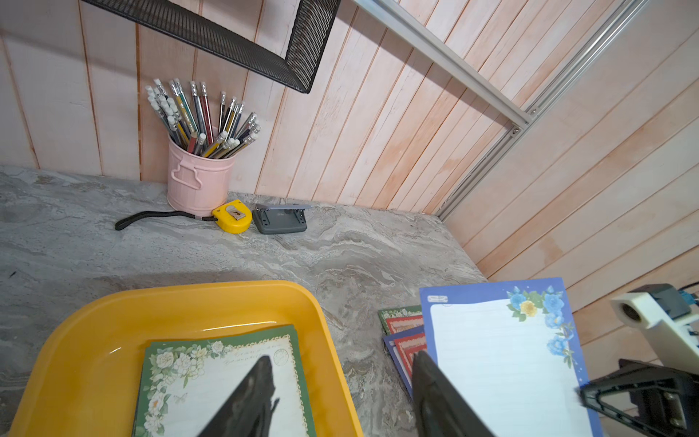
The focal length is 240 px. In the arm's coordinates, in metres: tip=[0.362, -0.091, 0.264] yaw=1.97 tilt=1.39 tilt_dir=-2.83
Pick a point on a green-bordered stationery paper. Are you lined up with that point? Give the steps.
Green-bordered stationery paper: at (193, 374)
Going straight down, the gripper lands: below the picture
Gap right in the picture ≈ -0.070 m
Gap up in the picture ≈ 0.072 m
Picture right, in the arm's axes = (cos(yaw), sin(yaw)) = (cos(1.97), sin(1.97)) = (-0.389, 0.921)
Picture up, in the arm's axes = (-sin(yaw), cos(yaw)) = (-0.921, -0.389)
Move = gap right × picture right + gap up × picture up = -0.070 × (-0.389, 0.921) + 0.072 × (-0.921, -0.389) = (-0.039, -0.092) m
Goal = tip + move = (0.362, -0.091) + (-0.039, -0.092) = (0.323, -0.183) m
Length of the move = √((-0.039)² + (-0.092)²) = 0.100 m
Lined up (within 0.02 m)? 0.100 ≥ 0.02, so no
